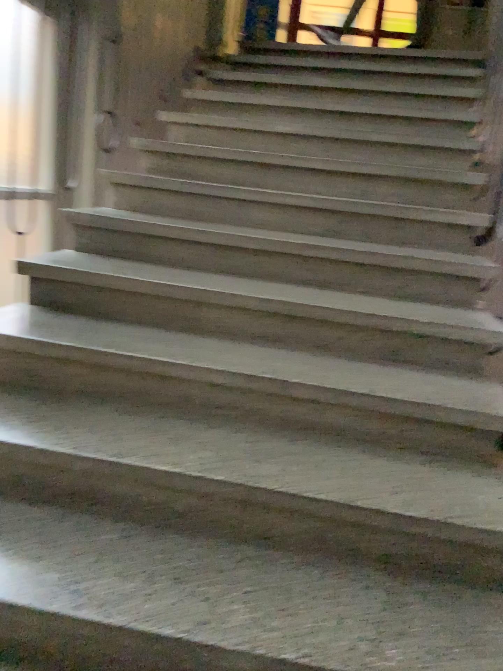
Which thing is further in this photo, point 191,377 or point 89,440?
point 191,377

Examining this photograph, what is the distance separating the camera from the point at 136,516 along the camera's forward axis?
1.34m

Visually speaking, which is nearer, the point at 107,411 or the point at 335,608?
the point at 335,608

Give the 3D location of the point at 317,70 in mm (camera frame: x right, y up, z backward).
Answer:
(420, 1627, -3514)

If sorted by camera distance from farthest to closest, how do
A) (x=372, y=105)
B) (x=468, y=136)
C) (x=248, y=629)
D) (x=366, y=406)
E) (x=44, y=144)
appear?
(x=372, y=105) → (x=468, y=136) → (x=44, y=144) → (x=366, y=406) → (x=248, y=629)

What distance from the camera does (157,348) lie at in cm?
164

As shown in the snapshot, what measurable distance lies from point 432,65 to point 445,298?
214 cm

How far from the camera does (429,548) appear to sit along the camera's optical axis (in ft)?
4.17

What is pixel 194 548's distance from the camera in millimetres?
1261

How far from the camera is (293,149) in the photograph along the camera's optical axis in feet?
8.89

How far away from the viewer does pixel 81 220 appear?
2.16 m

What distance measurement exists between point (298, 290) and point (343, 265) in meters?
0.28

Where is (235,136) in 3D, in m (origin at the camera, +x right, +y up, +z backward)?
(-0.08, 0.98, -2.83)

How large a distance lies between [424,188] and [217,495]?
1.74m

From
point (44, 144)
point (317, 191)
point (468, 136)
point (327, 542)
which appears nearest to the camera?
point (327, 542)

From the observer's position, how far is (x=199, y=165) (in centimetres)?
265

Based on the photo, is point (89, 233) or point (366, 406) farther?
point (89, 233)

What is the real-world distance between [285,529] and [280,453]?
19 cm

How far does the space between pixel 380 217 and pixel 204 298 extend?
0.90 meters

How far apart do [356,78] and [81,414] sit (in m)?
2.82

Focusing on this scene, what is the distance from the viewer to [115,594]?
1.09m

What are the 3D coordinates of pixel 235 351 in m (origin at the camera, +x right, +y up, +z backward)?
(-0.05, -0.07, -1.70)

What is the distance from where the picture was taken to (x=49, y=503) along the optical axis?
4.48ft
